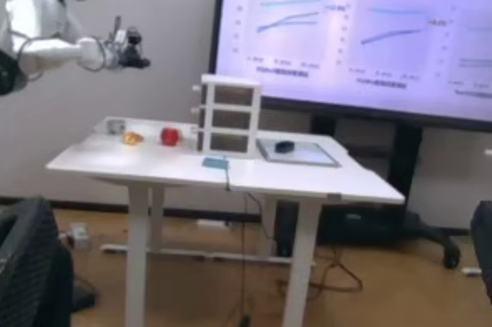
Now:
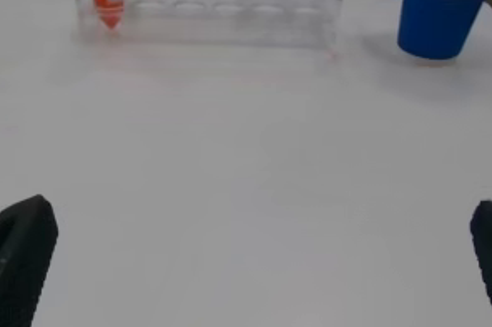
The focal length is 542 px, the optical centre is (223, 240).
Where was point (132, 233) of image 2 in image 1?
out of view
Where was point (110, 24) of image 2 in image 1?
out of view
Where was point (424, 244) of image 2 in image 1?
out of view
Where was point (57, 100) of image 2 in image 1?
out of view
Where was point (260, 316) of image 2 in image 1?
out of view
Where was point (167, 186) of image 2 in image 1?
out of view
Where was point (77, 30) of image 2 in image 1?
out of view
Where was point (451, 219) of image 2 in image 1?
out of view
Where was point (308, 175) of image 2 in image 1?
out of view
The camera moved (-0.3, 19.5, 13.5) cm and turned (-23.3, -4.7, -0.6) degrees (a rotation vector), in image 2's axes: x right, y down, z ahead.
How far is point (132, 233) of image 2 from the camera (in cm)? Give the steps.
Match in image 1: out of view, so can't triangulate
Depth ≈ 32.8 cm
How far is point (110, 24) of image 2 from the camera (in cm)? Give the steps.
Match in image 1: out of view, so can't triangulate
Depth ≈ 50.7 cm
